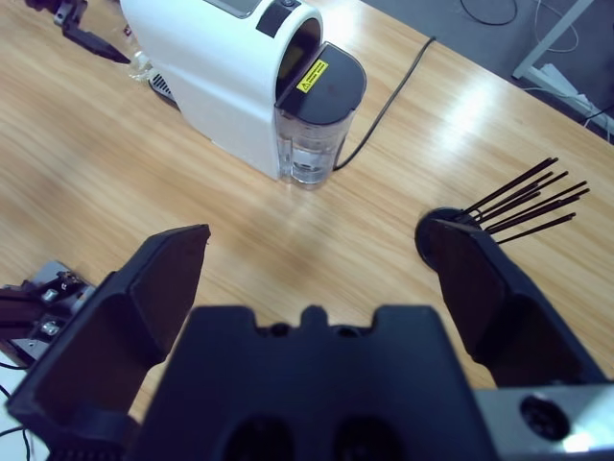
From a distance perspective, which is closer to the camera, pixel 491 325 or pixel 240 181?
pixel 491 325

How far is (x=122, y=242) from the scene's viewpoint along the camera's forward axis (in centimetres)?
40.7

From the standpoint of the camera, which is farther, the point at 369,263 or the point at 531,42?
the point at 531,42

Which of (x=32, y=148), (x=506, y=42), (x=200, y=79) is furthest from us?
(x=506, y=42)

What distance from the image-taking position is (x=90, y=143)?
44.0cm

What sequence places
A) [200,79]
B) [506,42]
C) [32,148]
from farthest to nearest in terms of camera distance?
[506,42]
[32,148]
[200,79]

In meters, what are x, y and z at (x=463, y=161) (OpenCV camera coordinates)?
(0.256, -0.139, 0.488)

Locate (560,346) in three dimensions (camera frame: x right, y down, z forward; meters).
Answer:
(0.056, 0.024, 0.064)

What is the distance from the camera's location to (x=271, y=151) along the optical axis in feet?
1.219

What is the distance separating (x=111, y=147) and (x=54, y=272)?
20.2cm

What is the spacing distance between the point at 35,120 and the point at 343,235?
52.8 cm

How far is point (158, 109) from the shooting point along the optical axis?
0.465m

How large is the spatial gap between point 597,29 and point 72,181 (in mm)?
2886

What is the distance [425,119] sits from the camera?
1.649 ft

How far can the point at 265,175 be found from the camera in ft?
1.481

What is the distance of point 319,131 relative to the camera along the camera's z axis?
0.979ft

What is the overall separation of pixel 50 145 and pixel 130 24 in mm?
264

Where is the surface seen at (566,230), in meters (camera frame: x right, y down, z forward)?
(0.423, -0.020, 0.472)

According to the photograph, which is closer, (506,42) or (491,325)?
(491,325)

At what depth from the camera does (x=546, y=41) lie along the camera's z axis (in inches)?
51.04

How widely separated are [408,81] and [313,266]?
0.386m

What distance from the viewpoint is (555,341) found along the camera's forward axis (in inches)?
2.57

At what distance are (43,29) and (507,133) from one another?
863mm
